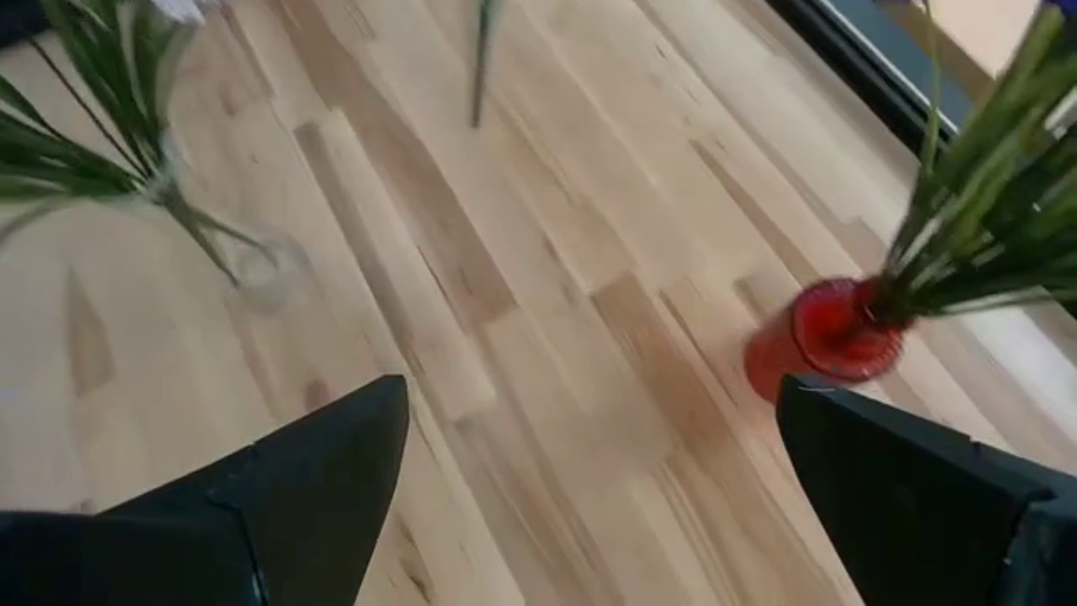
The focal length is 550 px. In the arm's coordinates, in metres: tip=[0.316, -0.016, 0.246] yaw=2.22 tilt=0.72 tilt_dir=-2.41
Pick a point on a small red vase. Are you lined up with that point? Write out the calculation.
Small red vase: at (825, 339)
Going straight down, the gripper lands at: (597, 475)
Gap right in the picture ≈ 0.118 m
Gap up in the picture ≈ 0.061 m
Picture right, in the arm's axes = (cos(yaw), sin(yaw)) = (cos(2.22), sin(2.22)) = (-0.605, 0.797)
Picture up, in the arm's axes = (-sin(yaw), cos(yaw)) = (-0.797, -0.605)
Move = gap right × picture right + gap up × picture up = 0.118 × (-0.605, 0.797) + 0.061 × (-0.797, -0.605) = (-0.120, 0.057) m
Goal = tip + move = (0.316, -0.016) + (-0.120, 0.057) = (0.196, 0.041) m
Distance to move = √((-0.120)² + 0.057²) = 0.133 m
Lined up (within 0.02 m)? 0.133 ≥ 0.02, so no
